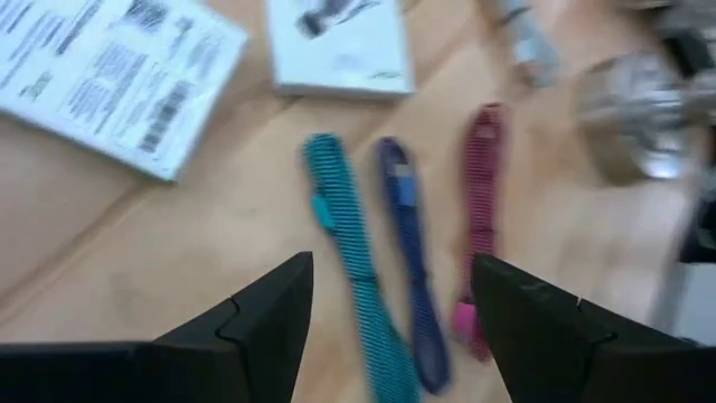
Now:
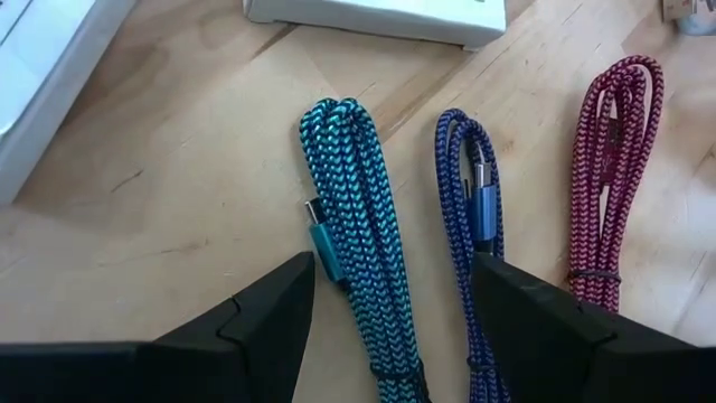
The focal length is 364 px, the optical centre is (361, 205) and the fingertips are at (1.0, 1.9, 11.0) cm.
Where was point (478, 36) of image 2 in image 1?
[400, 96]
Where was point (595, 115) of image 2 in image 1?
[478, 137]
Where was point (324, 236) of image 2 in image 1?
[321, 203]
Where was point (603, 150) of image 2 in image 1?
[484, 157]
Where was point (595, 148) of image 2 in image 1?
[479, 156]
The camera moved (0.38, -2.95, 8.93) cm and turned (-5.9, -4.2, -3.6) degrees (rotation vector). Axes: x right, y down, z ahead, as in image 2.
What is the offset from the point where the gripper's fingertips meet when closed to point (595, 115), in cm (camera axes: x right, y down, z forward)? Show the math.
Match in image 1: (478, 137)
Lens distortion: small
Without the rotation = (478, 137) rotated by (5.9, 4.2, 3.6) degrees = (517, 104)
Parallax in x = 517 - 595 = -78 px
Pixels from centre = 517 - 361 = 156 px
Depth = (focal length * move right - pixels from centre * move ahead) / parallax = (364 * 0.38 - 156 * 8.93) / (-78) = (138.32 - 1393.08) / (-78) = -1254.76 / (-78) = 16.1 cm
Right of the camera ≈ 10.6 cm
Down from the camera ≈ -4.0 cm
Offset = (right, down, depth) - fingertips = (10.6, -4.0, 16.1) - (1.0, 1.9, 11.0) = (9.6, -5.9, 5.1) cm
Between the fingers? no
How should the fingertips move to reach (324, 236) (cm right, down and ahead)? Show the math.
Match in image 1: (321, 203)
Lens distortion: small
Without the rotation = (321, 203) rotated by (5.9, 4.2, 3.6) degrees = (349, 164)
Parallax in y = 164 - 236 = -72 px
Pixels from centre = 164 - 205 = -41 px
Depth = (focal length * move down - pixels from centre * move ahead) / parallax = (364 * (-2.95) - (-41) * 8.93) / (-72) = (-1073.8 - (-366.13)) / (-72) = -707.67 / (-72) = 9.8 cm
Right of the camera = (x - centre x) * depth / focal length = (324 - 361) * 9.8 / 364 = -1.0 cm
Down from the camera = (y - centre y) * depth / focal length = (236 - 205) * 9.8 / 364 = 0.8 cm
Offset = (right, down, depth) - fingertips = (-1.0, 0.8, 9.8) - (1.0, 1.9, 11.0) = (-2.0, -1.1, -1.2) cm
Between the fingers? maybe
